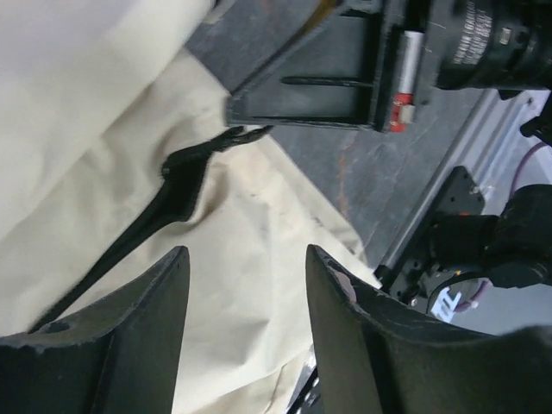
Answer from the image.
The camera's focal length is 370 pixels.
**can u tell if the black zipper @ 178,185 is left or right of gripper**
Left

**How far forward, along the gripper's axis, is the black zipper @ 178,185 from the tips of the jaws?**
0.09 metres

